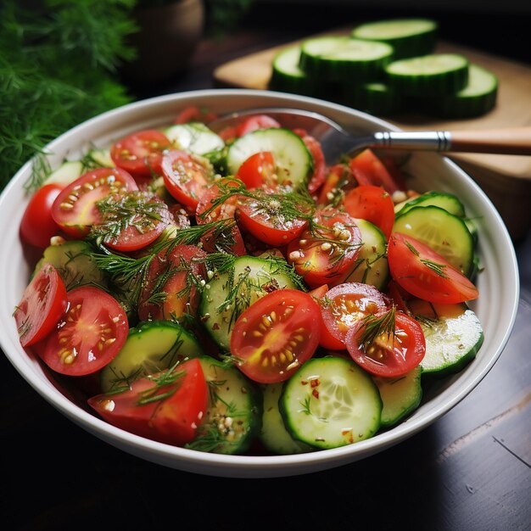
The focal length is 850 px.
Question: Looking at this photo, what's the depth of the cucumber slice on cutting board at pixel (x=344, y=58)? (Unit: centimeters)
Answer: The camera is 50.6 cm from the cucumber slice on cutting board at pixel (x=344, y=58).

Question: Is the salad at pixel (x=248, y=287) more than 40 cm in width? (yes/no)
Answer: no

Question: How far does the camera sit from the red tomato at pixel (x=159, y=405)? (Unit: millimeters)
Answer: It's 312 mm away.

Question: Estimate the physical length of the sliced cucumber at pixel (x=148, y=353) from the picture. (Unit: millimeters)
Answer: It measures roughly 39 mm.

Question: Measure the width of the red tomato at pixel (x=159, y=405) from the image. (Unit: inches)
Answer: Best guess: 1.0 in.

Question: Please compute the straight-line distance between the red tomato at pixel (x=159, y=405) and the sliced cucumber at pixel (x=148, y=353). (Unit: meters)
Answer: Around 0.025 m.

